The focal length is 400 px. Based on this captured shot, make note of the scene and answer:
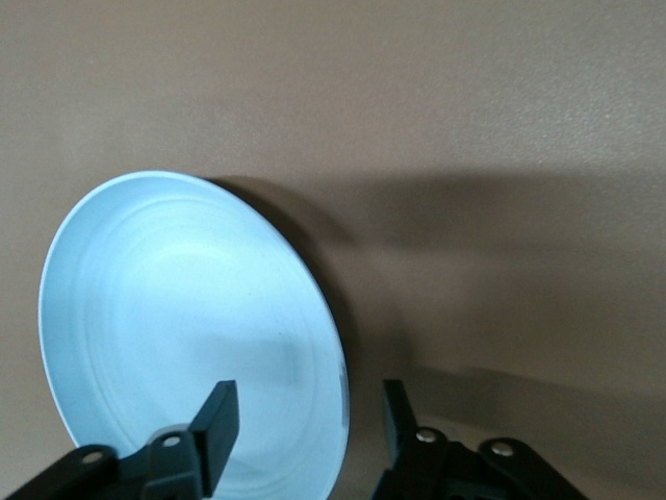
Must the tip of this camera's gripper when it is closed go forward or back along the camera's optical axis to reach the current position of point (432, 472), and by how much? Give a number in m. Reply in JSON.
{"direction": "back", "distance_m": 0.069}

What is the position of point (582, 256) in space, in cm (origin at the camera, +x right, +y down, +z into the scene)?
(8.9, 0.2, 14.5)

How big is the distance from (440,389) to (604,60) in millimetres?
138

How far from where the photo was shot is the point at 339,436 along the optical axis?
17.7 cm

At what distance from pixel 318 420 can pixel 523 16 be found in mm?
186

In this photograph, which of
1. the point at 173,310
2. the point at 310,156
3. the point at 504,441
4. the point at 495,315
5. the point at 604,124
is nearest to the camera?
the point at 504,441

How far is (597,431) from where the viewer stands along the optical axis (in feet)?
0.499

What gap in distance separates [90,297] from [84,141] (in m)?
0.095

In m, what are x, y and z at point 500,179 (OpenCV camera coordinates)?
(0.062, -0.027, 0.152)

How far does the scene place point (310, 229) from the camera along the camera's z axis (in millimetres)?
190

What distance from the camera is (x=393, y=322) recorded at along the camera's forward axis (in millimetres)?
180

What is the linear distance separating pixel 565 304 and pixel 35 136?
1.045 feet

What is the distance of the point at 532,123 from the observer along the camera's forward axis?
144 millimetres

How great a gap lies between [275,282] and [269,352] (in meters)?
0.038

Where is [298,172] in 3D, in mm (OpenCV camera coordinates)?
(-17, -37, 187)

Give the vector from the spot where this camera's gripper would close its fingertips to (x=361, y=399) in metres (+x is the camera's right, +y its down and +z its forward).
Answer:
(0.023, 0.011, 0.030)

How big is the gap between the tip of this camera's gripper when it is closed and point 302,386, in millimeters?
36

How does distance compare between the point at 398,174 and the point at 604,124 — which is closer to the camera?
the point at 604,124

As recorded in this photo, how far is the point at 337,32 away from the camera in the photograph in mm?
168

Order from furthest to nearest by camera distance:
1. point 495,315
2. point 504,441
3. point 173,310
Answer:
point 173,310 > point 495,315 > point 504,441

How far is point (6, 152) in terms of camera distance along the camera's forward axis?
0.908ft

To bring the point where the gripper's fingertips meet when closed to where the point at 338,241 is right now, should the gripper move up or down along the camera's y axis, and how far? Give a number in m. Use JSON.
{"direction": "up", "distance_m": 0.065}

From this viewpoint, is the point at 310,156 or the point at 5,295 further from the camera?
the point at 5,295

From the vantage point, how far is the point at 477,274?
0.161 meters

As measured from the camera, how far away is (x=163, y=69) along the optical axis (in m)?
0.210

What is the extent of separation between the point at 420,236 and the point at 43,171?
0.253m

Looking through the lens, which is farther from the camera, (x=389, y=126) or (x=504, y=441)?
(x=389, y=126)
